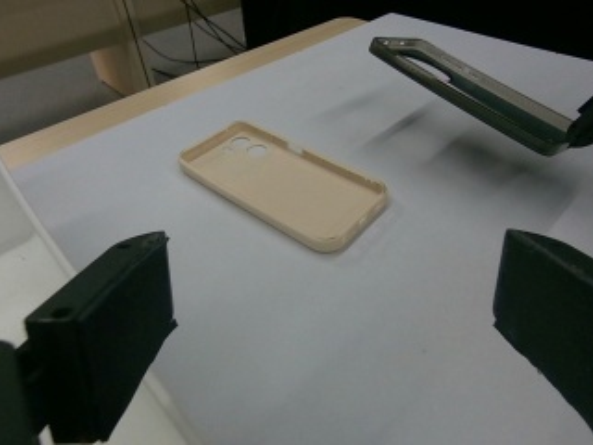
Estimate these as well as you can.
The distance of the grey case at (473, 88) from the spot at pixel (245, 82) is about 26 cm.
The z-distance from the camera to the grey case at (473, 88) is 31 cm.
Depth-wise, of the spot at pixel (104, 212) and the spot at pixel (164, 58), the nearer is the spot at pixel (104, 212).
